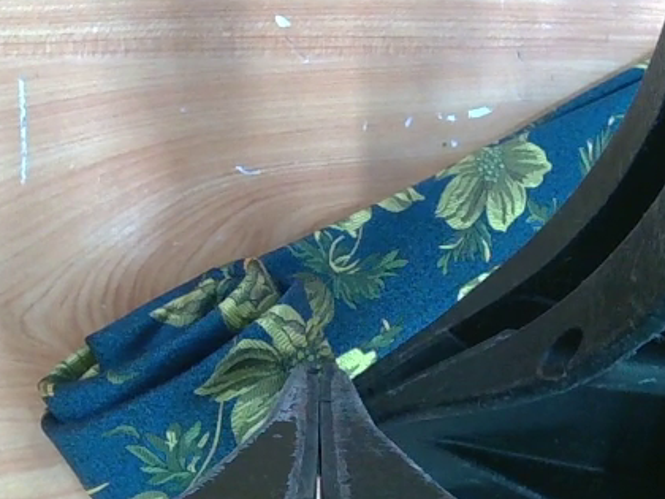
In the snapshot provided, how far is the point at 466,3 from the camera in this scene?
0.693 ft

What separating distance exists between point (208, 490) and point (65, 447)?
0.241 feet

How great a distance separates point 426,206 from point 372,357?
4.6cm

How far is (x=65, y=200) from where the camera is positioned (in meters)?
0.164

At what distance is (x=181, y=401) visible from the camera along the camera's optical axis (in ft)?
0.462

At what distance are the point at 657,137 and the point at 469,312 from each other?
0.051 metres

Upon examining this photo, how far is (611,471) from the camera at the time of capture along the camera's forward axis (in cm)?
12.1

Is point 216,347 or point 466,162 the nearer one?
point 216,347

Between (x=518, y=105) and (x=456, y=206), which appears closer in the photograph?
(x=456, y=206)

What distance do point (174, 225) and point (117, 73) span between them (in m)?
0.039

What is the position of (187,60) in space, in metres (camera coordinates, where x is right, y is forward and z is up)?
(-0.036, 0.174, 0.047)

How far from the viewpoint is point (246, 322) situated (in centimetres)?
15.1

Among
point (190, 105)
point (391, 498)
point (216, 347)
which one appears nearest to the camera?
point (391, 498)

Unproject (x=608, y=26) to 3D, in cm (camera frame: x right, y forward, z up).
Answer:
(9.4, 24.0, 7.6)

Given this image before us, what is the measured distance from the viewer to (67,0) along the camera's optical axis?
0.160 metres

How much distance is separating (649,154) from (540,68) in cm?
12.6

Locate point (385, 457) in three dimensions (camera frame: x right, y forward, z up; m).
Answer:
(0.007, 0.093, -0.029)

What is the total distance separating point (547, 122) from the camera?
0.223m

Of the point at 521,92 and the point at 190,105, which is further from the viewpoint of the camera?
the point at 521,92

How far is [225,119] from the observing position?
18.1 centimetres

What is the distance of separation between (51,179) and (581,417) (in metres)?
0.127

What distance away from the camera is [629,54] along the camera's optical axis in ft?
0.808

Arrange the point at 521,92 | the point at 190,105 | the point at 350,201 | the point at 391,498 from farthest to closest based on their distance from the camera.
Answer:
the point at 521,92 → the point at 350,201 → the point at 190,105 → the point at 391,498
